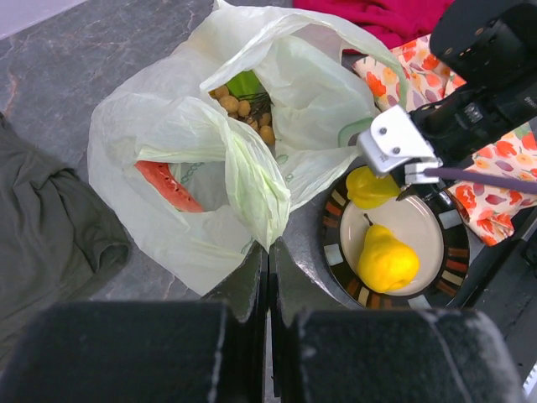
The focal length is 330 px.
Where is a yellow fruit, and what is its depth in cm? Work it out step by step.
Pixel: (388, 264)
Edges: (364, 246), (408, 283)
Size in pixels = sqrt((408 - 364)^2 + (283 - 246)^2) = 57 px
Real size: about 6.8 cm
Distance from the camera = focal length * real size / size in pixels = 330 * 6.8 / 57 = 39.4 cm
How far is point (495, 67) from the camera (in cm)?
23.2
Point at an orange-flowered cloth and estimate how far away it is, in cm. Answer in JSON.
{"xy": [487, 207], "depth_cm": 48.4}
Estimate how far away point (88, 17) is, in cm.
50.2
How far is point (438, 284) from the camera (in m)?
0.45
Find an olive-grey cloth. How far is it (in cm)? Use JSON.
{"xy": [60, 235], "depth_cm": 36.9}
